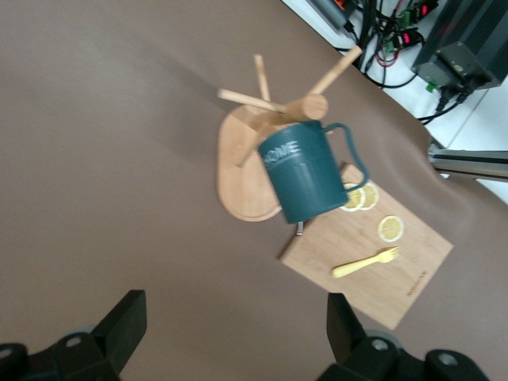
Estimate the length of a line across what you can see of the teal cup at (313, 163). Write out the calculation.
Physical size ≈ 9.4 cm
Edge pixels: (297, 123), (332, 209)
Size in the image = √((332 - 297)² + (209 - 123)²) = 93 px
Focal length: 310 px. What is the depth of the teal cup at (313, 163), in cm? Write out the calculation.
Depth = focal length · physical size / size in the image = 310 · 9.4 / 93 = 31.3 cm
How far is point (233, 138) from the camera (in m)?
0.56
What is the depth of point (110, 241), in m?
0.55
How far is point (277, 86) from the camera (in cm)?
56.7
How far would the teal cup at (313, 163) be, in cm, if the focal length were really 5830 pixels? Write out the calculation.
Depth = focal length · physical size / size in the image = 5830 · 9.4 / 93 = 589.3 cm
